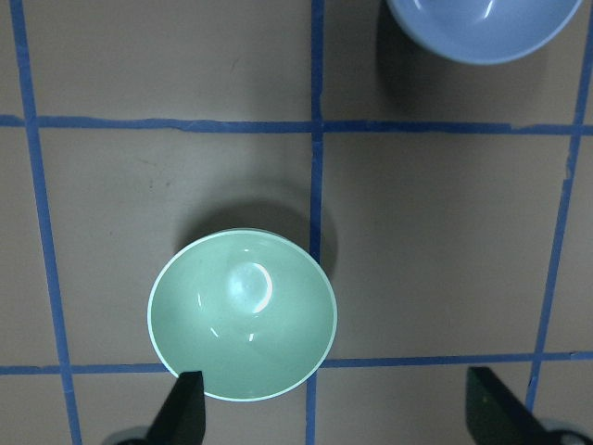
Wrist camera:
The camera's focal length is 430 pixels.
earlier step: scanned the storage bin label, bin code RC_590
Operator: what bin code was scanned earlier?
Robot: RC_590
Operator: Hey, which is nearer the camera, the green bowl at pixel (242, 316) or the surface at (80, 55)? Answer in a sentence.
Robot: In the comparison between the green bowl at pixel (242, 316) and the surface at (80, 55), the closer to the camera is the surface at (80, 55).
Operator: Compute the depth of the surface at (271, 229) in camera coordinates. Answer in a sentence.
Robot: The range from the camera to the surface at (271, 229) is 37.4 centimetres.
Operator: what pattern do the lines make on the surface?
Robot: the blue lines form a grid of large squares.
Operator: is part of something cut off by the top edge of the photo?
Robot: yes, it is
Operator: How much extra depth does the surface at (401, 385) have over the surface at (309, 337)? Answer in a sentence.
Robot: Seen from the camera, the surface at (401, 385) lies further off than the surface at (309, 337) by about 7.2 centimetres.
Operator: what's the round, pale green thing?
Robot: it's a bowl.
